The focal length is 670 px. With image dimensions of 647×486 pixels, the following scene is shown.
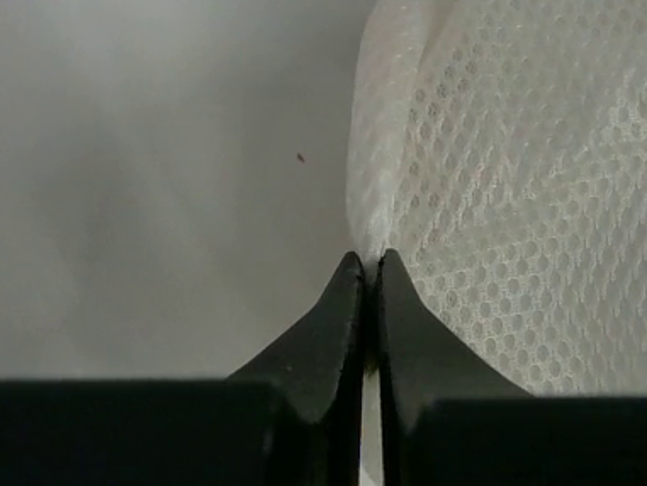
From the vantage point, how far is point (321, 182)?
25.8 cm

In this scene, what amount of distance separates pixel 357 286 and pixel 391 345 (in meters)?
0.029

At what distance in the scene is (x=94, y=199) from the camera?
0.697ft

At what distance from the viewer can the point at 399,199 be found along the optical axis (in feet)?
0.519

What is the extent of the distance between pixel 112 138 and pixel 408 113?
0.352ft

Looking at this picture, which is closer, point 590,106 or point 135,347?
point 590,106

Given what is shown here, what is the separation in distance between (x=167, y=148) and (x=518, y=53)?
120mm

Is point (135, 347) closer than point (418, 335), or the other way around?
point (418, 335)

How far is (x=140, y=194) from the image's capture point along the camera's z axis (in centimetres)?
22.0

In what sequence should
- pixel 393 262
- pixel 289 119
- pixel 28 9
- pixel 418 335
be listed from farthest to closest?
1. pixel 289 119
2. pixel 28 9
3. pixel 393 262
4. pixel 418 335

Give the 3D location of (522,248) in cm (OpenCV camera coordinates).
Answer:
(5.0, 0.1, 16.6)

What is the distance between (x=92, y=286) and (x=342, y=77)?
0.420 ft

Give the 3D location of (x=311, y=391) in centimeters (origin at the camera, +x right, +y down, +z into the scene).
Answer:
(-0.1, 1.7, 7.8)

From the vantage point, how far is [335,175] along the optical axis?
10.33 inches

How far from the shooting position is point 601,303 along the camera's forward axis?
6.62 inches

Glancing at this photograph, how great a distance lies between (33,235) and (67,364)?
39 mm

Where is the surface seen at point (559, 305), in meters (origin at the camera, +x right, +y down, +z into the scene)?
(0.060, 0.016, 0.167)

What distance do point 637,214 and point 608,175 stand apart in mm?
13

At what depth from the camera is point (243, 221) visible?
0.782 feet

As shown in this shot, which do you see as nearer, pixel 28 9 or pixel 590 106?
pixel 590 106

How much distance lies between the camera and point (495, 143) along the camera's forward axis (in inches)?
6.49

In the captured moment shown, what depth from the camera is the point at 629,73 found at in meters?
0.169

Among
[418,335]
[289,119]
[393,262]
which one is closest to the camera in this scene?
[418,335]
